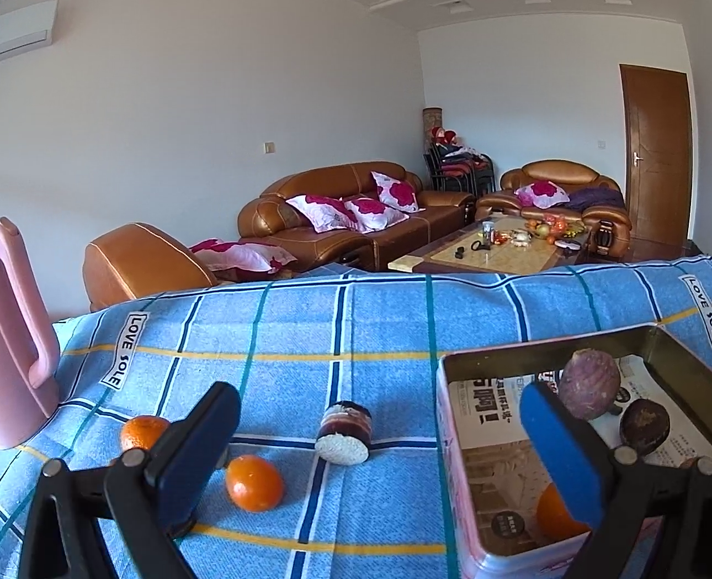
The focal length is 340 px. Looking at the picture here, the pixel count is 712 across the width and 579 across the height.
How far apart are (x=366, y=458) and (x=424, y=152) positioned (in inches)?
174.13

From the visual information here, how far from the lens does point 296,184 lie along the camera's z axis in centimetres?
253.3

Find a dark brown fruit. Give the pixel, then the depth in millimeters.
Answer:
[644, 428], 139 millimeters

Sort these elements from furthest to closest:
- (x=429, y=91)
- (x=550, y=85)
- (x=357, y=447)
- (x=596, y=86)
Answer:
(x=429, y=91), (x=550, y=85), (x=596, y=86), (x=357, y=447)

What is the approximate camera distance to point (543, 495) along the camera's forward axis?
128 mm

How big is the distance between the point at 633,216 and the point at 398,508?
14.224ft

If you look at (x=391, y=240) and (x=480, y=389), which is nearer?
(x=480, y=389)

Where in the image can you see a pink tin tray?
(687, 358)

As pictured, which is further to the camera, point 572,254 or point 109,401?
point 572,254

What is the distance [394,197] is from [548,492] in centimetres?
292.9

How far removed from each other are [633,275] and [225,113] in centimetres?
263.7

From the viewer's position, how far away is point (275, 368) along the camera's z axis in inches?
10.89

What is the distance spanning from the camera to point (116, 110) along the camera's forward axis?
1.537m

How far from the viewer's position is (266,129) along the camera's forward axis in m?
2.464

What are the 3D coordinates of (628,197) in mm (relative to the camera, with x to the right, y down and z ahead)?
(3152, -1080, 2871)

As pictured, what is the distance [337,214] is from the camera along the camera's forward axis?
87.22 inches

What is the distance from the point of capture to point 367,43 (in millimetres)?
3070

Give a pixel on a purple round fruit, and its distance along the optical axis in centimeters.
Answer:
(589, 387), 17.0 centimeters

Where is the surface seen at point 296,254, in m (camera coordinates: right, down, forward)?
(-0.342, -0.198, 1.898)

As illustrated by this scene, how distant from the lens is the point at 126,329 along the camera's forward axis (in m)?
0.316
